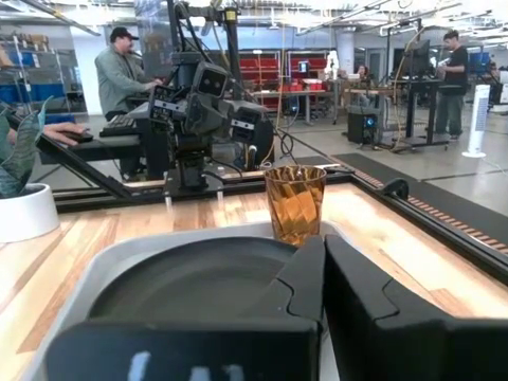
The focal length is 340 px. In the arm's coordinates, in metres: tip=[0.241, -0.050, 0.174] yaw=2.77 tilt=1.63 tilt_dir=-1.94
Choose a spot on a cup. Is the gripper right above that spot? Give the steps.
Cup: pixel (298, 205)
Going straight down, the gripper lands: below the picture
Offset right in the picture ≈ -0.003 m
Offset up in the picture ≈ 0.342 m
Picture right, in the arm's axes = (cos(yaw), sin(yaw)) = (cos(2.77), sin(2.77)) = (-0.932, 0.363)
Picture up, in the arm's axes = (-sin(yaw), cos(yaw)) = (-0.363, -0.932)
Move = offset right * picture right + offset up * picture up = -0.003 * (-0.932, 0.363) + 0.342 * (-0.363, -0.932) = (-0.121, -0.320) m
Target = tip + move = (0.241, -0.050) + (-0.121, -0.320) = (0.120, -0.370) m
Distance to move = sqrt((-0.121)^2 + (-0.320)^2) = 0.342 m
Lined up (within 0.02 m)? 0.342 >= 0.02, so no
